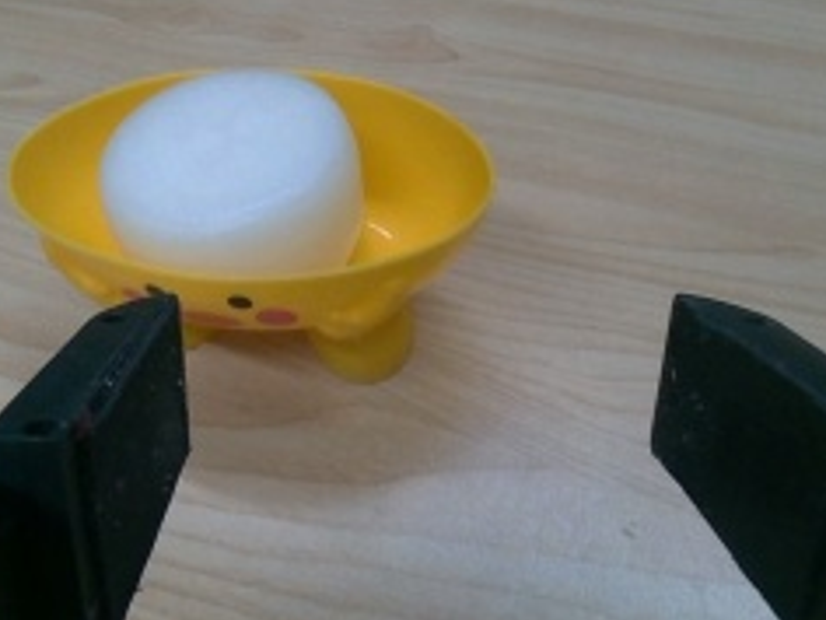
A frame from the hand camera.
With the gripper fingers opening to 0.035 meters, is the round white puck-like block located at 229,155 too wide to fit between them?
yep
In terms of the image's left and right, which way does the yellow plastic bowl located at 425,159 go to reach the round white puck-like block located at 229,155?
left
